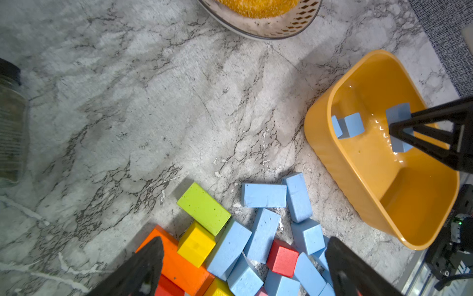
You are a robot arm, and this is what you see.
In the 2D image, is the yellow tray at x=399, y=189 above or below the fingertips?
above
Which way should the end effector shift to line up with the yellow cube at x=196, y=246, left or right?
left
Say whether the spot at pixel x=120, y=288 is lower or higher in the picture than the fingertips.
lower
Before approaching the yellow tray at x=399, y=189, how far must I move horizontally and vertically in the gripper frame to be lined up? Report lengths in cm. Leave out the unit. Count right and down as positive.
(+27.7, +9.9)
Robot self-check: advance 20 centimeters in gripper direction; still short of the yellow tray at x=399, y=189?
no
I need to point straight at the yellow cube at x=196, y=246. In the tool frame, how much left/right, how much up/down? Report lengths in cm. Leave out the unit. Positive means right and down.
(-4.8, +7.4)
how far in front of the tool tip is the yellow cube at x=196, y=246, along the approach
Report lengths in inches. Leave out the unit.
2.0
